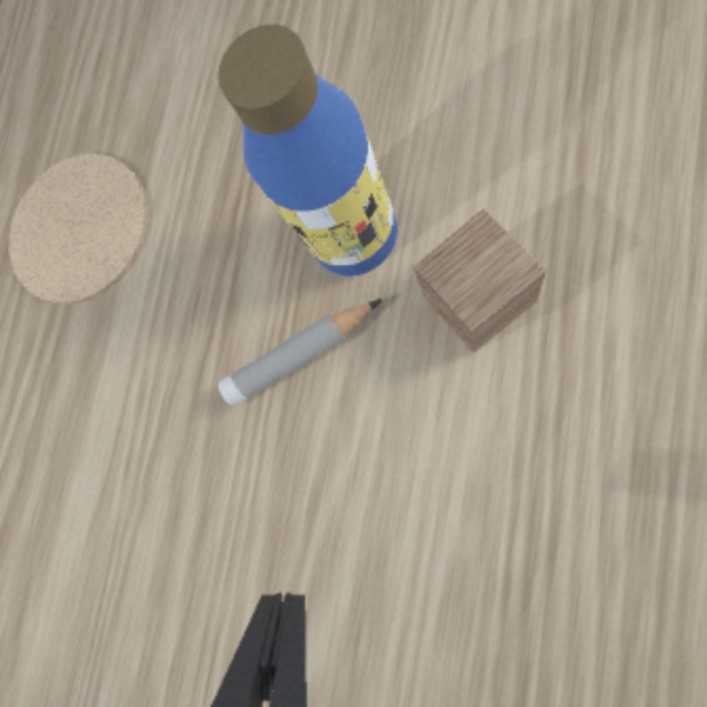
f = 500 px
1. how far is the coaster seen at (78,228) off the gripper centerline, left or right?
Left by 15.0 cm.
2. For this frame, decide whether the end effector is aligned with the marker to within 2 cm. Write 1 for yes and 0 for no.
0
3. I need to center on the block. Shift left or right?
Right.
